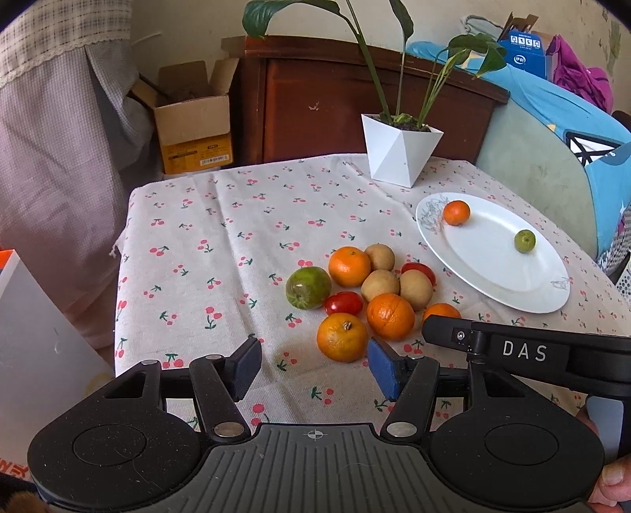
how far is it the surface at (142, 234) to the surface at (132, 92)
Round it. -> roughly 29 cm
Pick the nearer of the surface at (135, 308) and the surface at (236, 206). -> The surface at (135, 308) is closer.
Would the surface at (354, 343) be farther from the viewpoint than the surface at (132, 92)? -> Nope.
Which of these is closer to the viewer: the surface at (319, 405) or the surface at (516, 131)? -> The surface at (319, 405) sits closer.
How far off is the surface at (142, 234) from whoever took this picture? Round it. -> I'd say 24 cm.
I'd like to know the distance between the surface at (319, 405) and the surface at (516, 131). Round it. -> Looks like 58 cm.
